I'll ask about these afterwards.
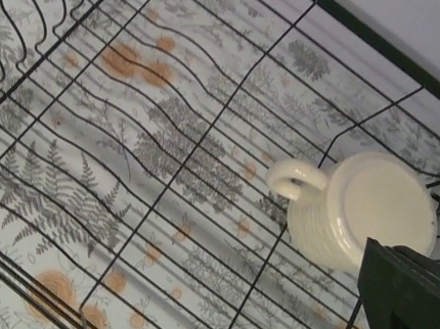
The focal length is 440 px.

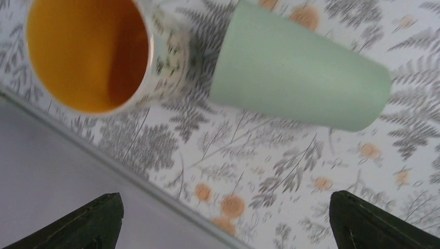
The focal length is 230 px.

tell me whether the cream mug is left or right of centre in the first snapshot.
right

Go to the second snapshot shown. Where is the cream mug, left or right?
left

